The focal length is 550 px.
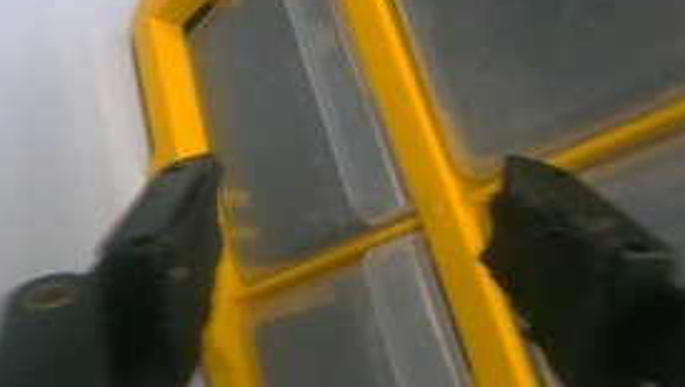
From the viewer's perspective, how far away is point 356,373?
16.7 cm

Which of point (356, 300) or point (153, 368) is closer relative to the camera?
point (153, 368)

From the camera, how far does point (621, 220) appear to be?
79mm

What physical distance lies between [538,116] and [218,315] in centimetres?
12.3

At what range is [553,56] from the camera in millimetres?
134

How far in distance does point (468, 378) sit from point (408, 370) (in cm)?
1.5

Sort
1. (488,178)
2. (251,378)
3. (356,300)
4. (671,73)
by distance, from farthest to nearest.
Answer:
(251,378) → (356,300) → (488,178) → (671,73)

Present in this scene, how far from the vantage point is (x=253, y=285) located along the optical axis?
19.4 centimetres

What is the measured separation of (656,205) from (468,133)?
4.6 cm

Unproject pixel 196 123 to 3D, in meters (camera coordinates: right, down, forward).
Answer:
(-0.059, -0.028, 0.215)

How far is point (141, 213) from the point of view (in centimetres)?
7.8

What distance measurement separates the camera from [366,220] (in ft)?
0.50

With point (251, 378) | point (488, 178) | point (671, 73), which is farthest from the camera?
point (251, 378)

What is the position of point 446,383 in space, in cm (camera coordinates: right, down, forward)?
(2.6, 4.7, 14.1)

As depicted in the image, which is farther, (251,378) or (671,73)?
(251,378)

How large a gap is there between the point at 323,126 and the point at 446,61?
0.04 meters

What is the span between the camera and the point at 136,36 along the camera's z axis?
8.87 inches

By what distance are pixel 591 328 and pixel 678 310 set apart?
1.0 cm

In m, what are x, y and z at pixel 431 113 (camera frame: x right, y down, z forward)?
(0.024, -0.022, 0.150)

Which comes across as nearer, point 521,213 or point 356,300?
point 521,213

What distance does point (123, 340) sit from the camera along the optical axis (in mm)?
71

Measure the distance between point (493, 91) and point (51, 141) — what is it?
0.15m

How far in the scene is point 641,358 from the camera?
7.7 cm
